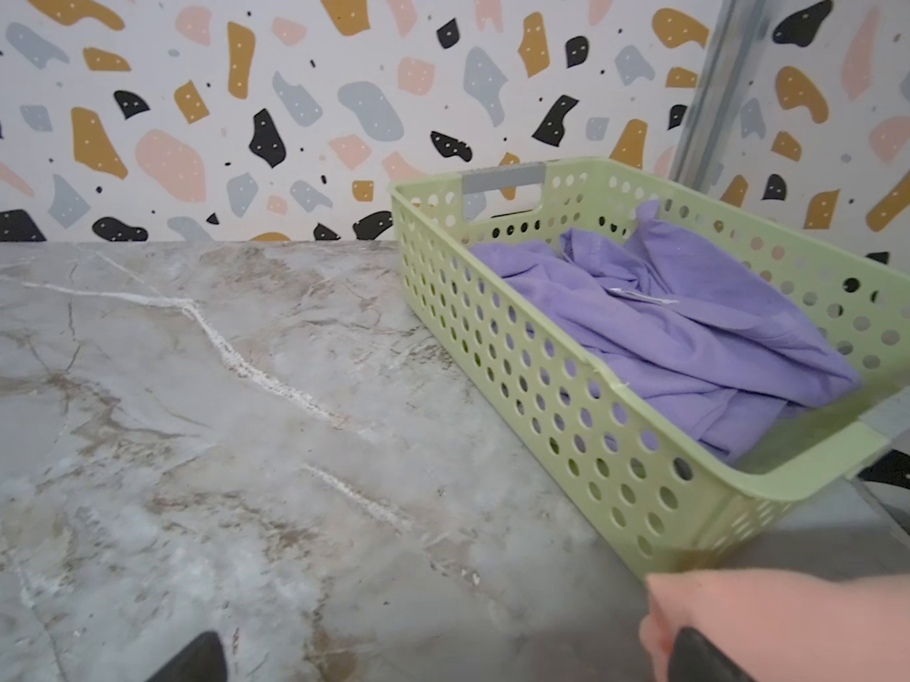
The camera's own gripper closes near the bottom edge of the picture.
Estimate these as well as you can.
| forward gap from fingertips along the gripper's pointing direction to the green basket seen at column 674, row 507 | 7 centimetres |
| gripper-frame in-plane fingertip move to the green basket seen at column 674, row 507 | right 8 centimetres; down 2 centimetres |
